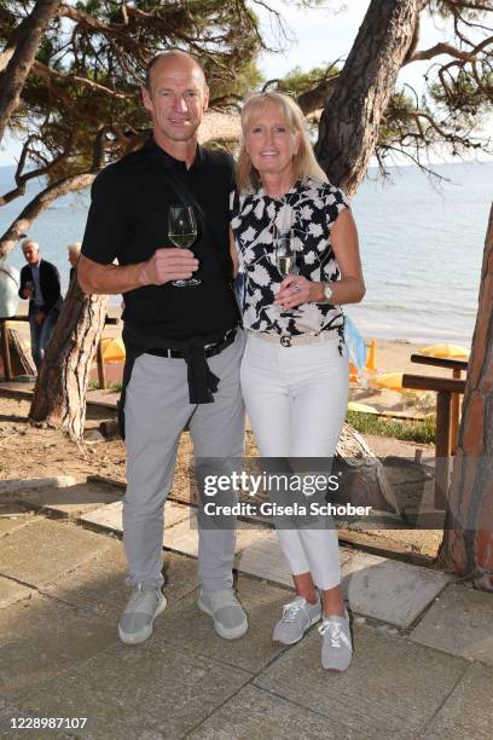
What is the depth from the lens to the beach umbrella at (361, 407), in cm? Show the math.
Opposite edges: (347, 405), (379, 411)
Real span across the line of sight: about 39.2 cm
Span in the image = sqrt((379 - 347)^2 + (411 - 405)^2) = 33 px
Focal length: about 740 px
Distance from the camera = focal length * real span / span in the image = 740 * 39.2 / 33 = 879.0 cm
